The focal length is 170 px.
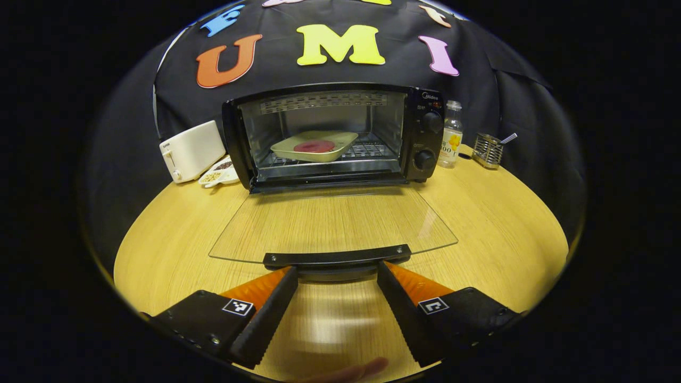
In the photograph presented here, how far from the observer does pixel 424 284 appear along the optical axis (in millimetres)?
92

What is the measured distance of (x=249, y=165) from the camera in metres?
0.240

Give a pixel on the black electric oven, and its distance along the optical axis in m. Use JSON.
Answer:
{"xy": [425, 133], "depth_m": 0.212}

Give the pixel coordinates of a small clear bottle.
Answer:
(451, 135)

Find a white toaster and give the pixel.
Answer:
(191, 150)

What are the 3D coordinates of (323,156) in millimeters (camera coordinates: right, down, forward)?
(-25, -69, 260)

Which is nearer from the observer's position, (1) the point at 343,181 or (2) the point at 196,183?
(1) the point at 343,181

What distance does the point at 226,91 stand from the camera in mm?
433

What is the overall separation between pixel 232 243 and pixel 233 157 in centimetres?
14.4

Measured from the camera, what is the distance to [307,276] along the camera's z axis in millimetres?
138

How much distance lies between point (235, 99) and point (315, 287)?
284 millimetres

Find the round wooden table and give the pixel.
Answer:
(500, 223)

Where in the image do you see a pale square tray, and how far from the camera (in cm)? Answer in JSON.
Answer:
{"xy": [337, 139], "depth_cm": 32.7}

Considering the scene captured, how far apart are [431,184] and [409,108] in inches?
6.69

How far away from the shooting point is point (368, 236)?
197 mm

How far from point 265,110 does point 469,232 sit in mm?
396

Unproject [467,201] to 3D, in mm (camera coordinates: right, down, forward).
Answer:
(232, 13, 242)

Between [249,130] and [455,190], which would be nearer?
[249,130]

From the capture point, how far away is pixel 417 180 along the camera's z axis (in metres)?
0.286

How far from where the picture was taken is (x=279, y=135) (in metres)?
0.369

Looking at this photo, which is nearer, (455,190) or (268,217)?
(268,217)

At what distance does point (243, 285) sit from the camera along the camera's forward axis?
0.092 meters

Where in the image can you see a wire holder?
(488, 150)
